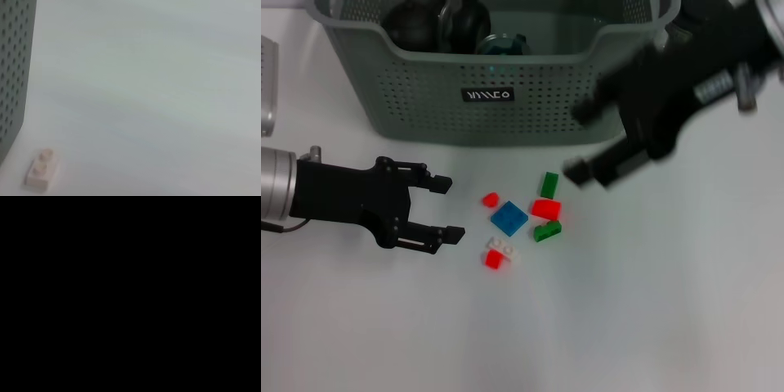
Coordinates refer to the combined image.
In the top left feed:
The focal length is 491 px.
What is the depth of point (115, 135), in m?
0.408
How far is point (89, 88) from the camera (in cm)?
46.1
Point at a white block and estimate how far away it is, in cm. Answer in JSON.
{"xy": [40, 168], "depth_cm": 35.0}
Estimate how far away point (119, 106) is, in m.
0.444
